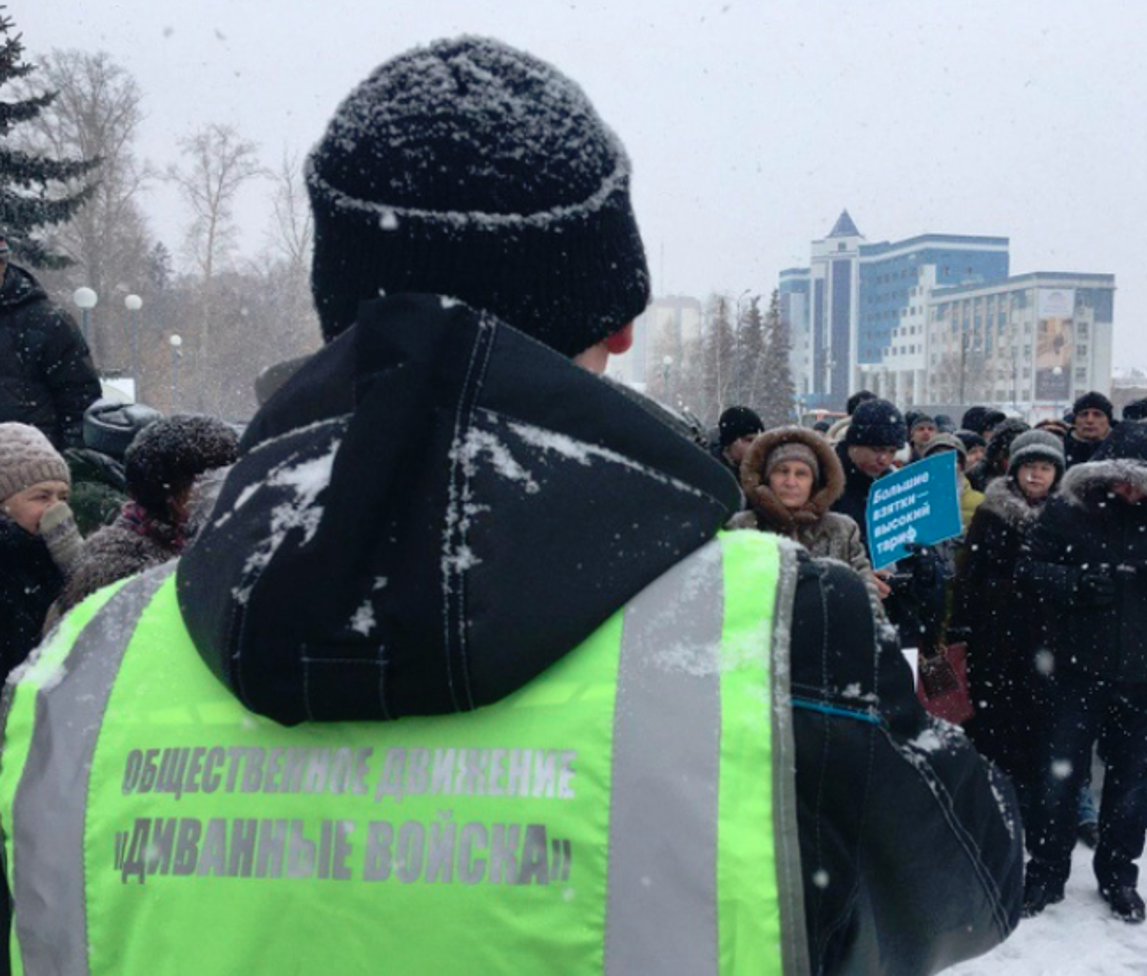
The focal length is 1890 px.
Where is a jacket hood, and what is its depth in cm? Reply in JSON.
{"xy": [433, 518], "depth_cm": 130.1}
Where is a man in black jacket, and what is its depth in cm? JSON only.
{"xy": [547, 510], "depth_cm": 131.3}
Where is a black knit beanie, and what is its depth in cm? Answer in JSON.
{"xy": [477, 196], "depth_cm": 135.0}
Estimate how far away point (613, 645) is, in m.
1.323
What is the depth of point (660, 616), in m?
1.329
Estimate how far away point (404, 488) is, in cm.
130.7
